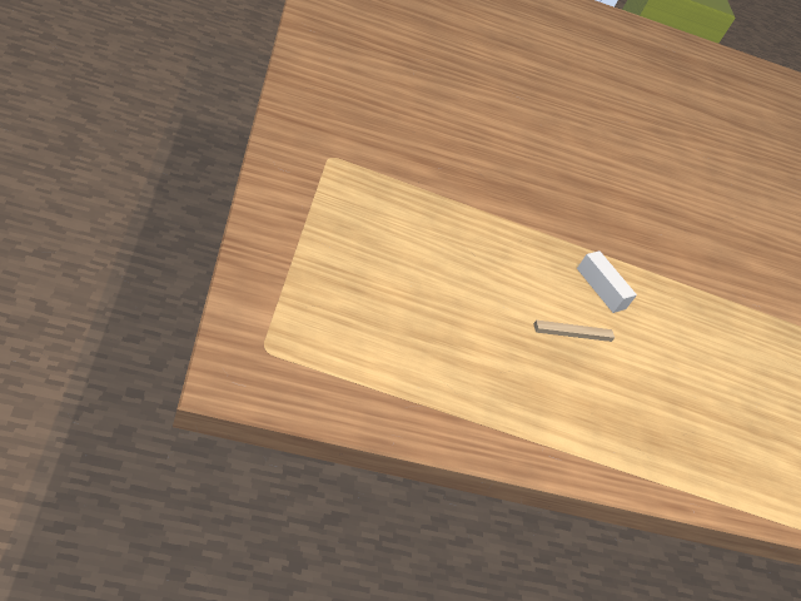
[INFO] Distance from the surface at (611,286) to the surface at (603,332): 59 mm
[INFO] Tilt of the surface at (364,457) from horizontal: 89 degrees
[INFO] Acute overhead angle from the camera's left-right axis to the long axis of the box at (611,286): 59 degrees
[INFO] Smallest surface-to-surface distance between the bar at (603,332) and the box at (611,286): 33 mm
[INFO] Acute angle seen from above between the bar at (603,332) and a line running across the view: 8 degrees
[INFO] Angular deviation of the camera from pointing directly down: 46 degrees
